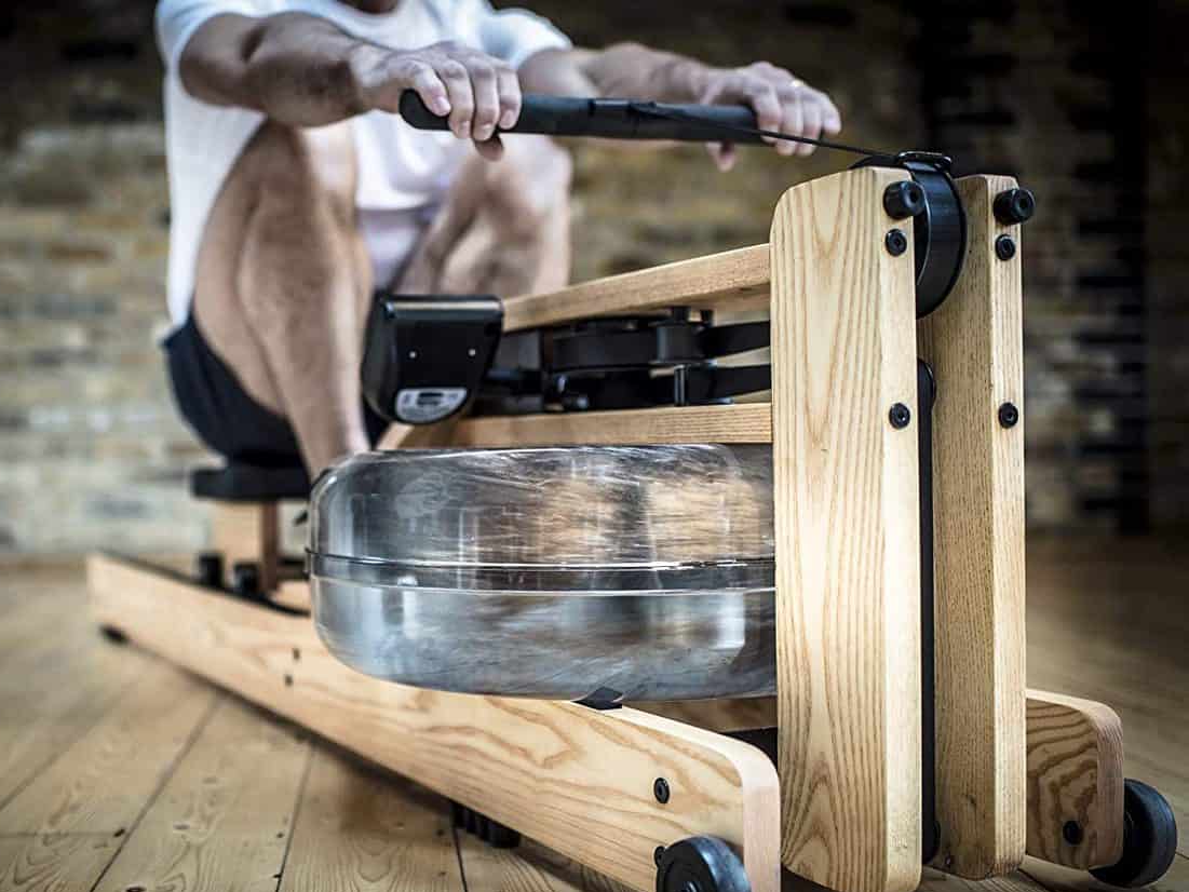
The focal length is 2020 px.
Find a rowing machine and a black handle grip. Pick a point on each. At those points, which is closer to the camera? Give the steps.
Rowing machine: at (652, 467), depth ~ 178.8 cm
Black handle grip: at (610, 120), depth ~ 200.3 cm
Comparison: 178.8 < 200.3
Closer: rowing machine
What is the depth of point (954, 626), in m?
1.76
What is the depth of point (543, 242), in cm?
271.6
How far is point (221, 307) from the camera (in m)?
2.72
